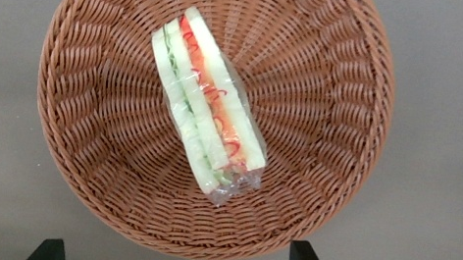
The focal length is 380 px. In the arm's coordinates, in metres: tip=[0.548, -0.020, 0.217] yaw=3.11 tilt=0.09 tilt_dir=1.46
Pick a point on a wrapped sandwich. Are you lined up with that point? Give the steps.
Wrapped sandwich: pixel (207, 114)
Spot straight below the gripper: (190, 165)
Error right in the picture ≈ 0.012 m
Error up in the picture ≈ 0.031 m
Picture right, in the arm's axes = (cos(yaw), sin(yaw)) = (cos(3.11), sin(3.11)) = (-1.000, 0.032)
Picture up, in the arm's axes = (-sin(yaw), cos(yaw)) = (-0.032, -1.000)
Move = error right × picture right + error up × picture up = 0.012 × (-1.000, 0.032) + 0.031 × (-0.032, -1.000) = (-0.013, -0.031) m
Target = tip + move = (0.548, -0.020) + (-0.013, -0.031) = (0.535, -0.051) m
Distance to move = √((-0.013)² + (-0.031)²) = 0.034 m
Lined up (within 0.02 m)? 0.034 ≥ 0.02, so no
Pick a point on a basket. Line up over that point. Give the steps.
Basket: pixel (89, 71)
Spot straight below the gripper: (190, 165)
Error right in the picture ≈ -0.094 m
Error up in the picture ≈ 0.052 m
Picture right, in the arm's axes = (cos(yaw), sin(yaw)) = (cos(3.11), sin(3.11)) = (-1.000, 0.032)
Picture up, in the arm's axes = (-sin(yaw), cos(yaw)) = (-0.032, -1.000)
Move = error right × picture right + error up × picture up = -0.094 × (-1.000, 0.032) + 0.052 × (-0.032, -1.000) = (0.092, -0.055) m
Target = tip + move = (0.548, -0.020) + (0.092, -0.055) = (0.640, -0.075) m
Distance to move = √(0.092² + (-0.055)²) = 0.107 m
Lined up to begin with (within 0.02 m)? 0.107 ≥ 0.02, so no
